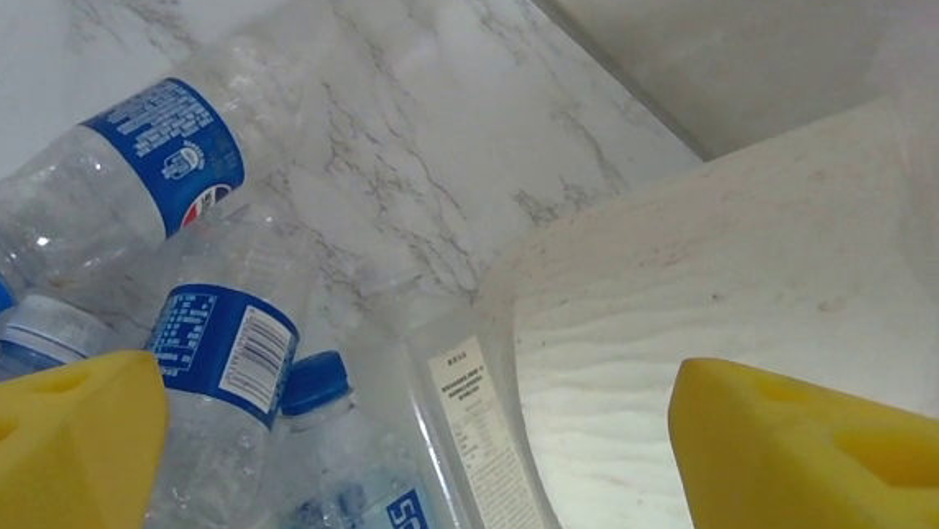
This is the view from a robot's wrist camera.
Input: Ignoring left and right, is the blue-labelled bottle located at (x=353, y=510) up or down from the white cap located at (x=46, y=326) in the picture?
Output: Down.
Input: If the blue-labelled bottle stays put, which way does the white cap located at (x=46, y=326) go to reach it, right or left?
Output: Right.
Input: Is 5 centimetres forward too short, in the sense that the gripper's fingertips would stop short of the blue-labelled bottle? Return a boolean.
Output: True
